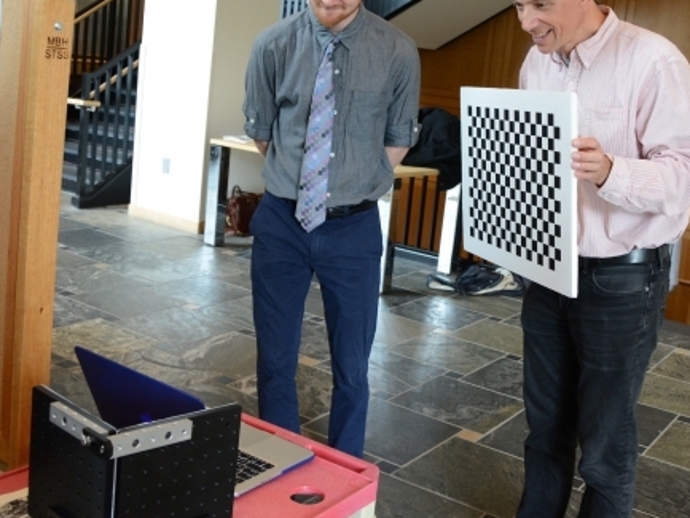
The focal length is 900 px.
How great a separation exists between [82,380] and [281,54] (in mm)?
1714

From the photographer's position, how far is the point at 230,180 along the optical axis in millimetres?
6642

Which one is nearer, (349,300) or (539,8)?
(539,8)

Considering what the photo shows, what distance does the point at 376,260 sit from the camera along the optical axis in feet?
7.95

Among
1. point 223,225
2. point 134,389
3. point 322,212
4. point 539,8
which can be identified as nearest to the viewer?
point 134,389

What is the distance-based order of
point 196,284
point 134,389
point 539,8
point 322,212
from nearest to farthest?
point 134,389 < point 539,8 < point 322,212 < point 196,284

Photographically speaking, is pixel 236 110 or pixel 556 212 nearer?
pixel 556 212

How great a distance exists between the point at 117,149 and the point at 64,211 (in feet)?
2.28

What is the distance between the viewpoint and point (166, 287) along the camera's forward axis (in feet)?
16.2

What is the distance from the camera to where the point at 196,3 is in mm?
6202

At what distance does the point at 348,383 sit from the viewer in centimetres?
244

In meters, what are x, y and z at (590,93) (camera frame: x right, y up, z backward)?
(0.50, 0.34, -1.79)

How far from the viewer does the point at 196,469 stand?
1.13 m

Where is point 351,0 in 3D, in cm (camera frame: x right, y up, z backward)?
(2, 62, -216)

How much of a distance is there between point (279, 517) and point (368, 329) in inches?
46.1

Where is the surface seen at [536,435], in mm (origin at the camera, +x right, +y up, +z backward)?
(447, -413, -2094)

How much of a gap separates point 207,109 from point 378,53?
13.4 ft

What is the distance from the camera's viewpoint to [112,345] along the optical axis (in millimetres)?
3966

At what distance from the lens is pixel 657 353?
441 centimetres

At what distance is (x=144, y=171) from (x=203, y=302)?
2.26 meters

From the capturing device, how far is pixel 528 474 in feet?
7.06

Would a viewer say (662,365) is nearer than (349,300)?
No

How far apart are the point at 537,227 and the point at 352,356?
0.78 m
